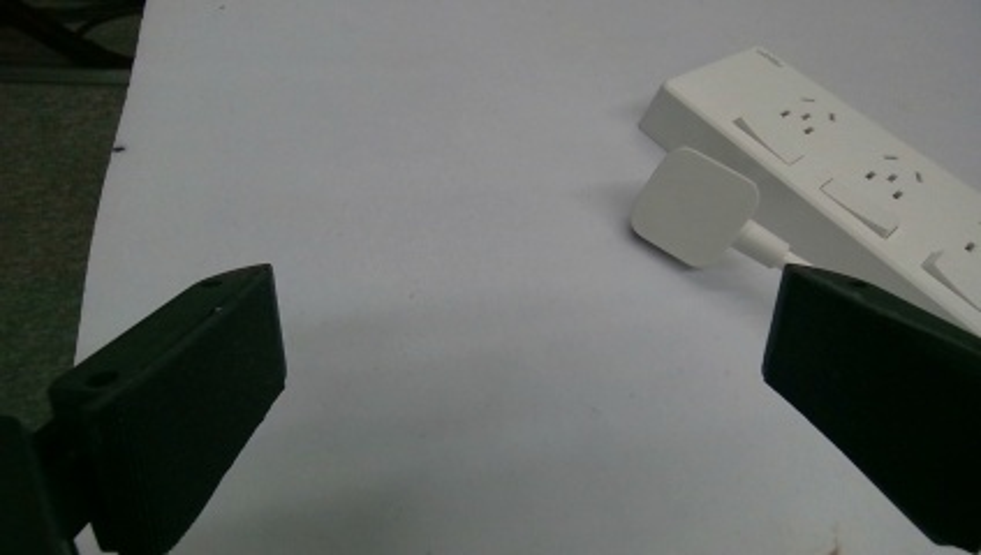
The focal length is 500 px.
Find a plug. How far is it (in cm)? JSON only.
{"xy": [695, 206], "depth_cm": 17.8}
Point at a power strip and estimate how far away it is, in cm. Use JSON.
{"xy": [857, 186], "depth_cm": 20.4}
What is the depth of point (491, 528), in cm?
12.7
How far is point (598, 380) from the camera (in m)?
0.157
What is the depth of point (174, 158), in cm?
17.2
